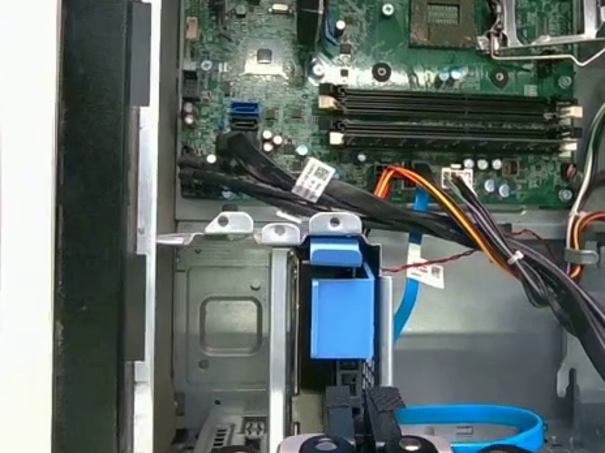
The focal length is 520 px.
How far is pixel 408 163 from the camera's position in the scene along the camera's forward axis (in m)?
0.304

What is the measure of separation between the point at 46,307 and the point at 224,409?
126 millimetres

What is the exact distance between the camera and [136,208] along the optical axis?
156 millimetres

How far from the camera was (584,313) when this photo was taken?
23.3cm

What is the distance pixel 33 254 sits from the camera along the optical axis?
0.323 metres

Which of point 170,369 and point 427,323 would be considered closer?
point 170,369

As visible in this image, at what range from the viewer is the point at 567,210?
0.321 meters

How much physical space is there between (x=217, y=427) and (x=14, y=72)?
24.8cm

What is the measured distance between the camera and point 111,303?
151 mm

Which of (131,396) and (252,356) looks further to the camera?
(252,356)

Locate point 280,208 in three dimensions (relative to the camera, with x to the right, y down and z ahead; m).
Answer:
(-0.010, -0.009, 0.257)

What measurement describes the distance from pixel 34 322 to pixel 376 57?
26.4 cm

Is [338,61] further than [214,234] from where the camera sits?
Yes

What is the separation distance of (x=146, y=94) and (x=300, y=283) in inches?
3.04

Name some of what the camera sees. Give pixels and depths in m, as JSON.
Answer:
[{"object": "disk", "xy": [340, 316], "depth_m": 0.170}, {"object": "green motherboard", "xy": [433, 51], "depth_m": 0.314}]

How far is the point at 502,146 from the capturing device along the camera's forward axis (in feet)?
0.986

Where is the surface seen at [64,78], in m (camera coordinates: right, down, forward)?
(-0.068, -0.042, 0.149)

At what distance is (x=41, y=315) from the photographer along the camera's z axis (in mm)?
324
